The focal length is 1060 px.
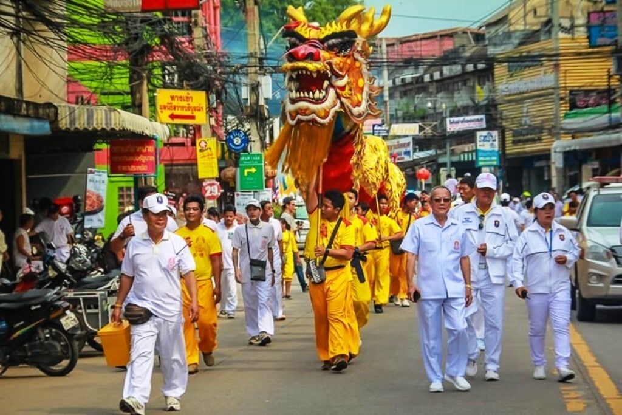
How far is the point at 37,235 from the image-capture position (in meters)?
18.3

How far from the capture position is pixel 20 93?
66.3ft

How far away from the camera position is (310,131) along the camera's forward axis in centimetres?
1308

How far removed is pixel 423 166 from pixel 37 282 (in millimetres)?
49260

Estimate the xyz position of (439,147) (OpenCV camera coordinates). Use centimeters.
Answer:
(821, -380, 6775)

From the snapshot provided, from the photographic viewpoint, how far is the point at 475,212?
10648 millimetres

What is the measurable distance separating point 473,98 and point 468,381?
178 feet

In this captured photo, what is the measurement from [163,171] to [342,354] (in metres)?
30.6

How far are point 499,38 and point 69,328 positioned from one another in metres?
49.7

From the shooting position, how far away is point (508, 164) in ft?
194

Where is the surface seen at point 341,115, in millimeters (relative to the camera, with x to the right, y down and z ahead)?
(387, -1166, 13391)

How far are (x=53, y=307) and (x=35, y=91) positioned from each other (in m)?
10.3

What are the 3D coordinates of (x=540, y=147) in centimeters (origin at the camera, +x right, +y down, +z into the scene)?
(1172, -307, 5419)

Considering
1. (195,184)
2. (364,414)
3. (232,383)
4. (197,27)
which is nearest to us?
(364,414)

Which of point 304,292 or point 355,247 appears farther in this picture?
point 304,292

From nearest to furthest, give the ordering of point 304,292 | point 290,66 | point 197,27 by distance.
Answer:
point 290,66 < point 304,292 < point 197,27

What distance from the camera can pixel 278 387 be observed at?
1012 cm

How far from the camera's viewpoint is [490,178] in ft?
34.9

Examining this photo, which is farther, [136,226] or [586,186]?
[586,186]

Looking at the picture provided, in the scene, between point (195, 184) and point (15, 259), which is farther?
point (195, 184)

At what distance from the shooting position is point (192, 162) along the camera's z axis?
43.1 m

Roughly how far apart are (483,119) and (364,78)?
4369 centimetres

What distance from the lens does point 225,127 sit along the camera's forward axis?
39094 mm
